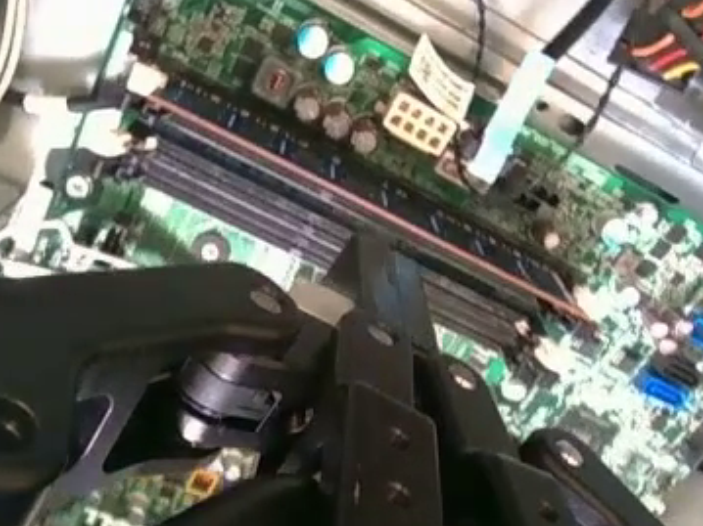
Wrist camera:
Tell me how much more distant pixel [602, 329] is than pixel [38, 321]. Roughly 17.6 centimetres
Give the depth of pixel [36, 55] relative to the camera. Roughly 22.6 centimetres
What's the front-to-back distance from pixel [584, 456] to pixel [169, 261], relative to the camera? Roughly 12.8 centimetres
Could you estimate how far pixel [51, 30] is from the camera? Roughly 22.4 centimetres
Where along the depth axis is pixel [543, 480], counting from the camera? Roughly 9.6 centimetres
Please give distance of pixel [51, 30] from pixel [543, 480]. Roughly 19.3 centimetres
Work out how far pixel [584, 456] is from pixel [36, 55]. Roughly 19.0 centimetres
